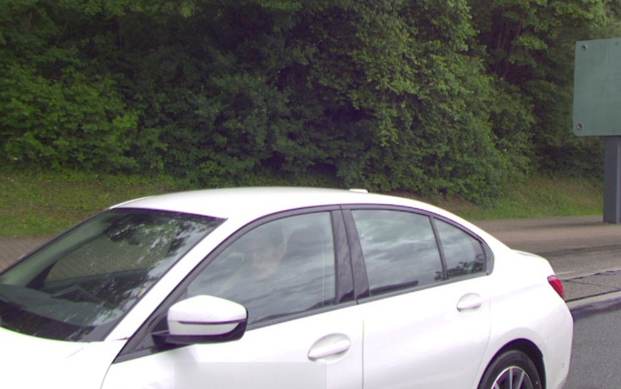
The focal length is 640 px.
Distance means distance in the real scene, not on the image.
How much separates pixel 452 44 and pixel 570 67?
464 inches

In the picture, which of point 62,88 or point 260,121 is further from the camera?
point 260,121

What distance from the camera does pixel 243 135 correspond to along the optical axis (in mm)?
18087

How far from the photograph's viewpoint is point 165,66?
16.8 m

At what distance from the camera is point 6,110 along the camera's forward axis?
1512 cm

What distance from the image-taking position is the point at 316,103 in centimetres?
1858

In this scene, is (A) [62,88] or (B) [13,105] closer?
(B) [13,105]

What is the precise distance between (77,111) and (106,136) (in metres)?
0.91

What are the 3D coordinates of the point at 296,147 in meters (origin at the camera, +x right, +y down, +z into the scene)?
(-0.42, -1.32, 18.69)

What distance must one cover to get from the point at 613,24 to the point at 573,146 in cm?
630

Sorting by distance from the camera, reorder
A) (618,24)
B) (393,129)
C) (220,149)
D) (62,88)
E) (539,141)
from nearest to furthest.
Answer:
1. (62,88)
2. (393,129)
3. (220,149)
4. (618,24)
5. (539,141)

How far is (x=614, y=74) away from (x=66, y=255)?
853 inches

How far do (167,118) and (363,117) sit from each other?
622 centimetres

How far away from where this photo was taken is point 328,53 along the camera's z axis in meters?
18.2

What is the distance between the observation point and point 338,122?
2203cm

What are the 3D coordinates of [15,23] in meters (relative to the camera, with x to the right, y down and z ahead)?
(-7.13, -3.99, 15.45)

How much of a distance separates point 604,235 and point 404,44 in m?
7.60

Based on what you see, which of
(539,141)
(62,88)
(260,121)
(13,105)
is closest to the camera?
(13,105)

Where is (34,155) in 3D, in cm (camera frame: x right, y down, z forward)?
(-657, -89, 1527)

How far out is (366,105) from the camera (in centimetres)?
1796

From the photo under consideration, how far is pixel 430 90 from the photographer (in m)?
19.2

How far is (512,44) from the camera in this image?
1043 inches

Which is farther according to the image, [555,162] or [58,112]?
[555,162]
